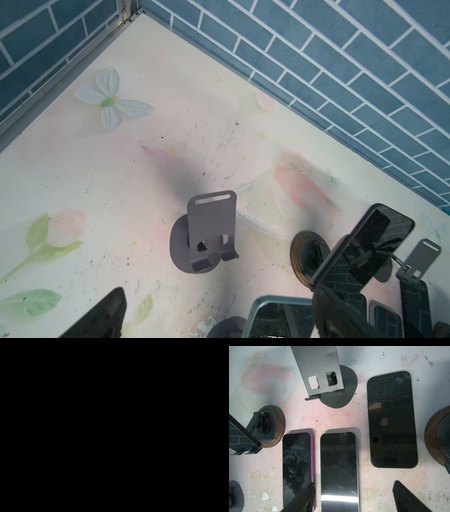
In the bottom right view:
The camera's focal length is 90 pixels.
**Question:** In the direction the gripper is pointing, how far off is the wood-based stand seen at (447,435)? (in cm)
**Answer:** 5.6 centimeters

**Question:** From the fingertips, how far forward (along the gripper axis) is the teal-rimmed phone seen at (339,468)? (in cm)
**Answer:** 6.2 centimeters

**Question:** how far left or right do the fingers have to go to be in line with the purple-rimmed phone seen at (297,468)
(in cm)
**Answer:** 10.9 centimeters to the left

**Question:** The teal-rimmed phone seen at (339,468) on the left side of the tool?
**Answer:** Yes

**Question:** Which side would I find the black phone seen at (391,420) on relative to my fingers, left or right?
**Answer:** Right

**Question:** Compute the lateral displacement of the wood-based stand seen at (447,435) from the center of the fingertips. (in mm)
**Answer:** 139 millimeters to the right

